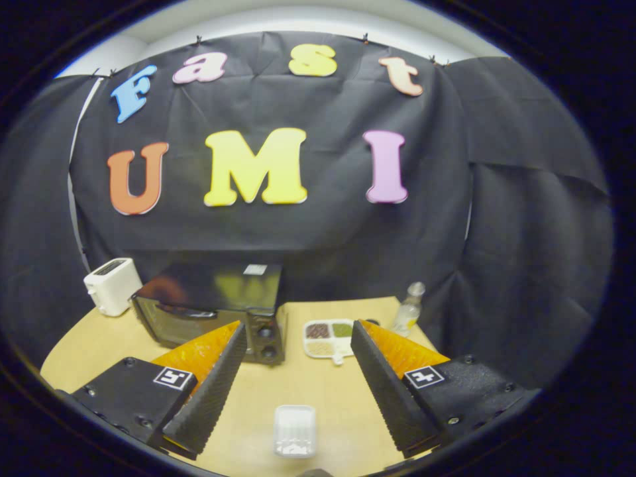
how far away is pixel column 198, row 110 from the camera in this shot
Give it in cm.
About 56.3 centimeters

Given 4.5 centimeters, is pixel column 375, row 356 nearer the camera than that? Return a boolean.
False

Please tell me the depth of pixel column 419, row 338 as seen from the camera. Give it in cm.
About 52.2 centimeters

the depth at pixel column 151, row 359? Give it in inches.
About 12.7 inches

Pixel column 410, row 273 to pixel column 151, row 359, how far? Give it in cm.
About 96.0 centimeters

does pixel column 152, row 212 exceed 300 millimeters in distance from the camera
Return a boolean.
True

